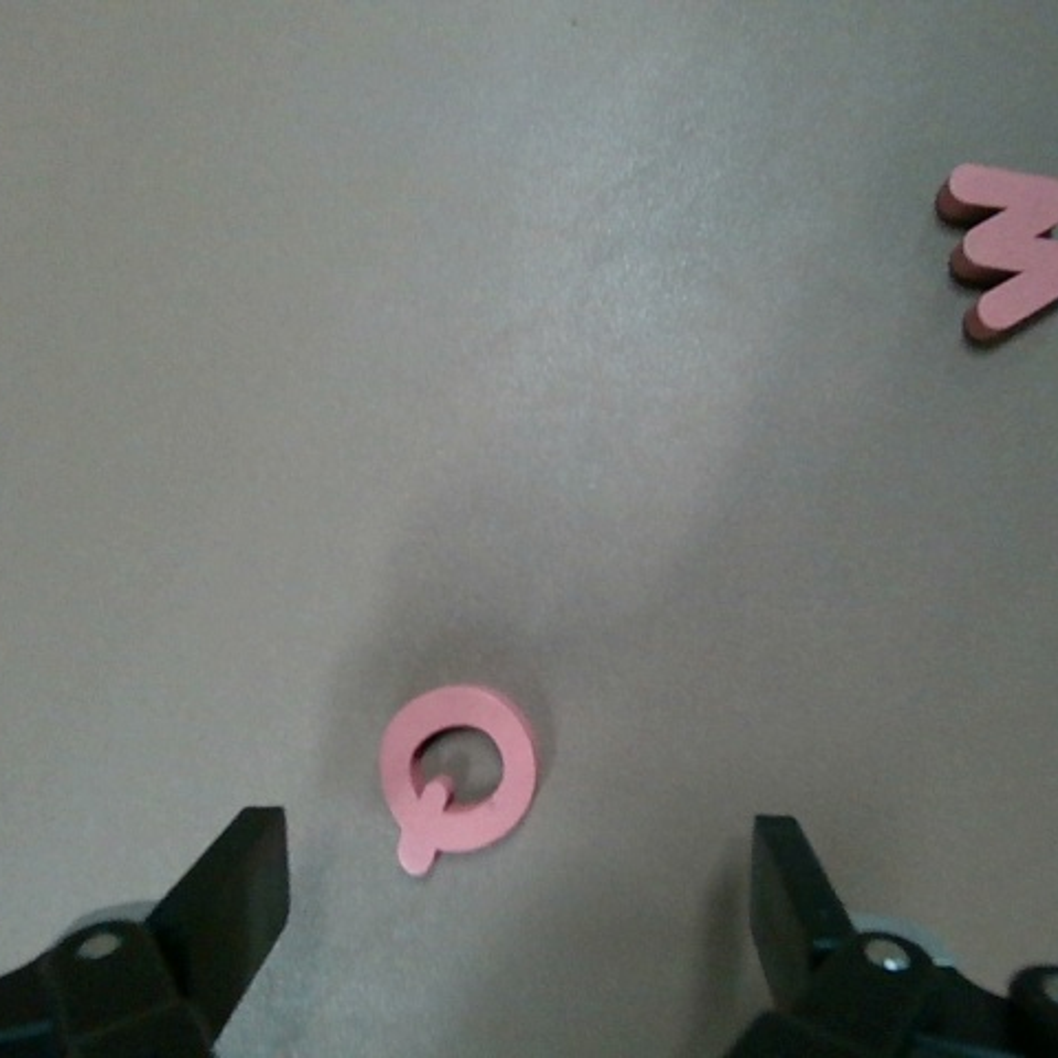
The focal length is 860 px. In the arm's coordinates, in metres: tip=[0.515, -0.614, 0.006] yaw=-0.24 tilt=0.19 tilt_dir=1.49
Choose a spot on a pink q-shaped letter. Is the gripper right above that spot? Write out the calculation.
Pink q-shaped letter: pixel (437, 825)
Where the gripper would land: (526, 843)
Offset right in the image ≈ -0.017 m
Offset up in the image ≈ 0.005 m
Image right, in the arm's axes = (cos(yaw), sin(yaw)) = (cos(-0.24), sin(-0.24)) = (0.971, -0.238)
Image up, in the arm's axes = (-sin(yaw), cos(yaw)) = (0.238, 0.971)
Move = offset right × image right + offset up × image up = -0.017 × (0.971, -0.238) + 0.005 × (0.238, 0.971) = (-0.015, 0.009) m
Goal = tip + move = (0.515, -0.614) + (-0.015, 0.009) = (0.500, -0.605) m
Length of the move = √((-0.015)² + 0.009²) = 0.017 m
Lined up (within 0.02 m)? 0.017 < 0.02, so yes
